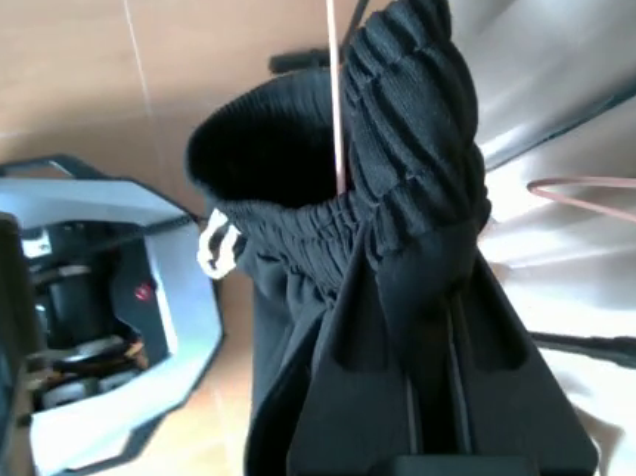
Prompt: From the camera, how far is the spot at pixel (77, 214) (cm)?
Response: 91.8cm

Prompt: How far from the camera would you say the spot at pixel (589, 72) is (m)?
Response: 0.753m

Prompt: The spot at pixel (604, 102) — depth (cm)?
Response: 72.8cm

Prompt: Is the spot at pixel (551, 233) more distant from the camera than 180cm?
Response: No

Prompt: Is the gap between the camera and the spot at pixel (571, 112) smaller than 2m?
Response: Yes

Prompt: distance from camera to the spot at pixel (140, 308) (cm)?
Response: 92.7cm

